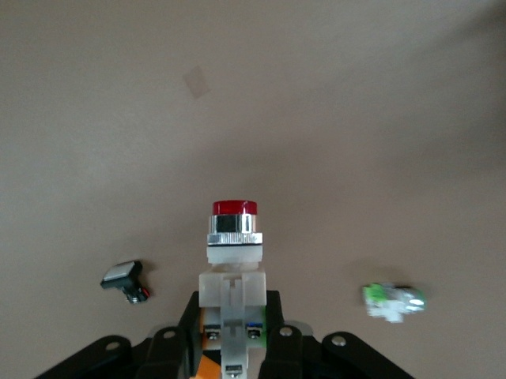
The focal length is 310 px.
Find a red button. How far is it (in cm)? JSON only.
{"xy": [233, 237], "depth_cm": 14.3}
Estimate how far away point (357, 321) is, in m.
0.407
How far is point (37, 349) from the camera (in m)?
0.529
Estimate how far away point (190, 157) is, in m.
0.367
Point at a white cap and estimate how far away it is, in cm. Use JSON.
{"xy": [235, 254], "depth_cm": 14.2}
